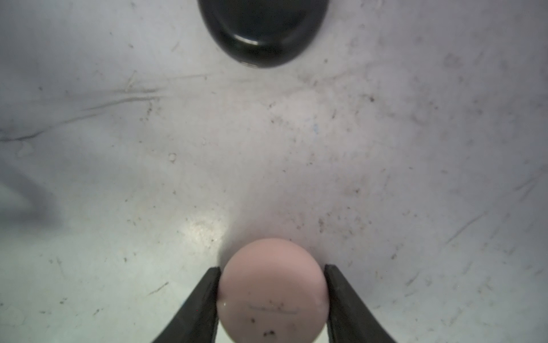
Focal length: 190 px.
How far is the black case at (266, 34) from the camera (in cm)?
7.0
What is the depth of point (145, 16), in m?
0.09
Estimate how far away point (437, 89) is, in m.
0.09
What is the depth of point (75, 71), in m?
0.09
